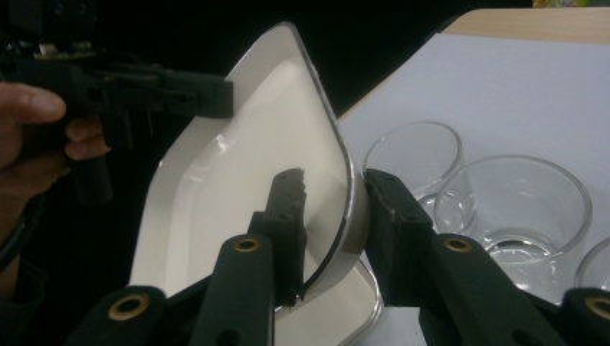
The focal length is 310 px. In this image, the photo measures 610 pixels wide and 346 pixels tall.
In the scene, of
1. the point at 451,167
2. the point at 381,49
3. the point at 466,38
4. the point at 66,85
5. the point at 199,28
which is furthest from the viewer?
the point at 381,49

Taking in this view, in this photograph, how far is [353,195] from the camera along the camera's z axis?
85 mm

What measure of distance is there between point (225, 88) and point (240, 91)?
0.41 inches

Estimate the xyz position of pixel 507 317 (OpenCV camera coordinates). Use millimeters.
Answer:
(32, 23, 49)

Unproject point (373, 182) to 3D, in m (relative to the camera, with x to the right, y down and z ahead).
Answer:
(0.020, 0.003, 0.092)

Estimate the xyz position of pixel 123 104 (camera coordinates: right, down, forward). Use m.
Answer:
(-0.104, -0.039, 0.179)

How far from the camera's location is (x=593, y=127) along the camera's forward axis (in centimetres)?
26.0

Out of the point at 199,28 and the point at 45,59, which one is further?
the point at 199,28

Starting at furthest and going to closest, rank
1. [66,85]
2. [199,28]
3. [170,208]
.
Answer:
[199,28] → [170,208] → [66,85]

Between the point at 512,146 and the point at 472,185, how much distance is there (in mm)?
112

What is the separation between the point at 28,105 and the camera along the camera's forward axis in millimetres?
165

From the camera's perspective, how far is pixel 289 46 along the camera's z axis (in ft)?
0.545

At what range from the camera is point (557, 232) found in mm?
205

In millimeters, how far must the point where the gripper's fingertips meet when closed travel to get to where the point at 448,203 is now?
126

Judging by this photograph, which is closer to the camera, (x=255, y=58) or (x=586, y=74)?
(x=255, y=58)

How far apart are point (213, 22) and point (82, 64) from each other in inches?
33.46

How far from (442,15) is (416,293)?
1543mm

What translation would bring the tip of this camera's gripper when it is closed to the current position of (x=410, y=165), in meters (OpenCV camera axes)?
(0.081, -0.013, 0.151)

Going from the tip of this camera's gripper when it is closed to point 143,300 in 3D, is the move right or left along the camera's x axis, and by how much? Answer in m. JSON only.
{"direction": "left", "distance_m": 0.038}

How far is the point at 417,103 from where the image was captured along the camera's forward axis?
0.398 metres

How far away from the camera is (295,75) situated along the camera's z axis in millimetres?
165

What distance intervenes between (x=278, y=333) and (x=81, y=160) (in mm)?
213

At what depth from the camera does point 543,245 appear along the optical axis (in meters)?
0.221

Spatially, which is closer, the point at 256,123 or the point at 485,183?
the point at 256,123

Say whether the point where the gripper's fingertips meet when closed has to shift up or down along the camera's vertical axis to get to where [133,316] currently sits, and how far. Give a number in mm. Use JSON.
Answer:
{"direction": "down", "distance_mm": 18}

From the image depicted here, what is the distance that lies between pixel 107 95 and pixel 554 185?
0.253 meters

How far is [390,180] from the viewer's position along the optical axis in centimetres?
9.3
